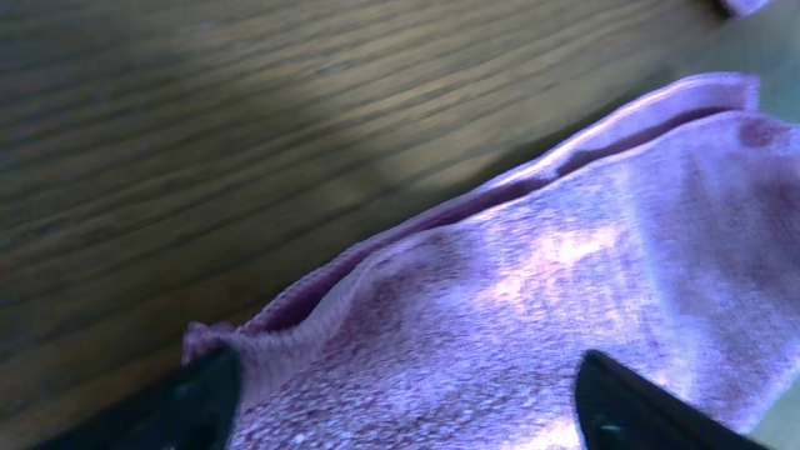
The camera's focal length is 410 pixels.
The purple cloth at pixel [618, 250] is located 12.0 cm from the end effector's fingertips.
